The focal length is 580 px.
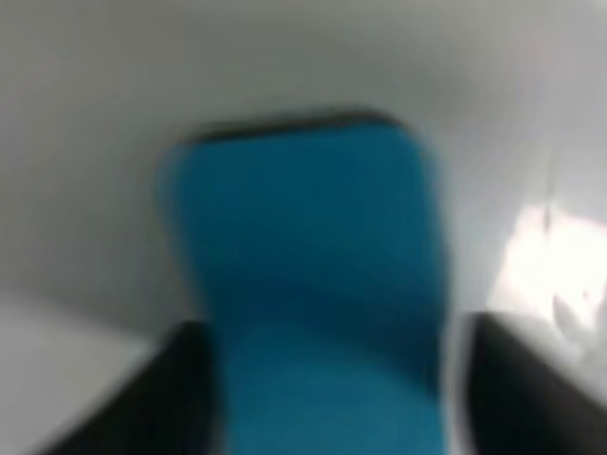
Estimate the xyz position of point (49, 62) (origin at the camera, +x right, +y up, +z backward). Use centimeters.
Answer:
(-4.4, 2.8, -10.1)

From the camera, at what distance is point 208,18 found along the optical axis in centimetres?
10.1

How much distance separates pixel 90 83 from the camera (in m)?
0.103

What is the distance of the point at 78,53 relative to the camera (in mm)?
101

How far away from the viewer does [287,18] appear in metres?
0.102

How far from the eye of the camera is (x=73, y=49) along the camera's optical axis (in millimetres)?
101

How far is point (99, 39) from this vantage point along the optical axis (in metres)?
0.100

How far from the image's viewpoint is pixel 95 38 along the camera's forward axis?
0.100 m

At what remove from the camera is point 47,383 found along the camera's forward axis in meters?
0.126

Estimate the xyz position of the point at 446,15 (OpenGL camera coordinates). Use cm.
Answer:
(2.6, 3.8, -10.5)

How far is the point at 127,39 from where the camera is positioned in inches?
3.97

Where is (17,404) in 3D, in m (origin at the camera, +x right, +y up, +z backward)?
(-0.062, -0.039, -0.127)

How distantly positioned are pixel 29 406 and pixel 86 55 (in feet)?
0.253
